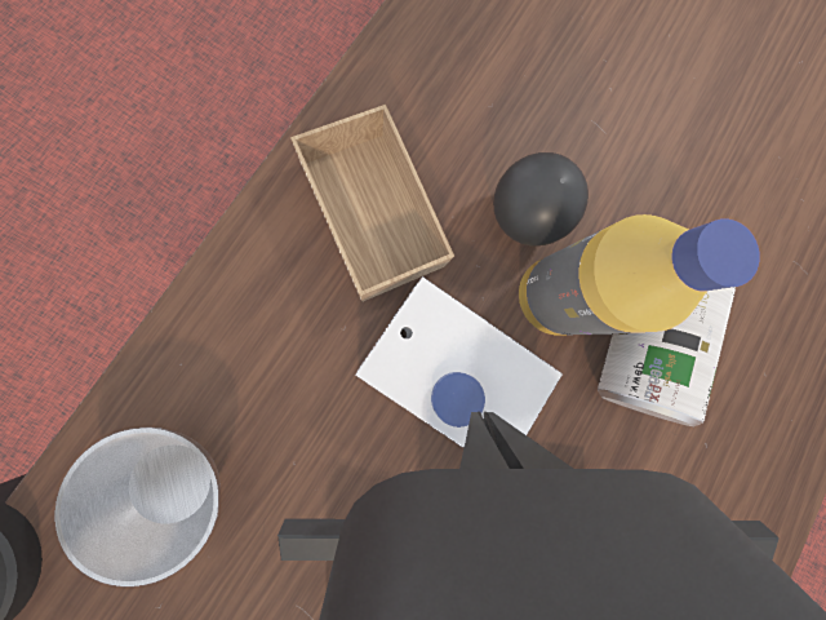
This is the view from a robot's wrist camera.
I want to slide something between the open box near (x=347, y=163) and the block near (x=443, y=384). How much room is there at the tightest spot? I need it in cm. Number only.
0.5
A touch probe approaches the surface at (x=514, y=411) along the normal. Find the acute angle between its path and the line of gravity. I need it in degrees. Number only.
0
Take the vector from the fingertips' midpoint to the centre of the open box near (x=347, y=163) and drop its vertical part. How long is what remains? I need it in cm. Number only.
14.0
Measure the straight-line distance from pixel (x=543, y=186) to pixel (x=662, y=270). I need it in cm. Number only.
9.5
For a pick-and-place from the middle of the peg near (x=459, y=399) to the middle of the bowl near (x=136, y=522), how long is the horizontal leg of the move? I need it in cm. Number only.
20.6
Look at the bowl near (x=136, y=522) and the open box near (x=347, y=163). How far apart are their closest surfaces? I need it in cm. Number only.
13.9
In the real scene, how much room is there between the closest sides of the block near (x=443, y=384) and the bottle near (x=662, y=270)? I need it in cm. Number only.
2.9
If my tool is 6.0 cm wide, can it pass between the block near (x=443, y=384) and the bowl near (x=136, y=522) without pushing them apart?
Yes.
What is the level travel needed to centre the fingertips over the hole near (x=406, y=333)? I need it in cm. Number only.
4.4
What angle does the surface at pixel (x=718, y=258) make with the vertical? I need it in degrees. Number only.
90
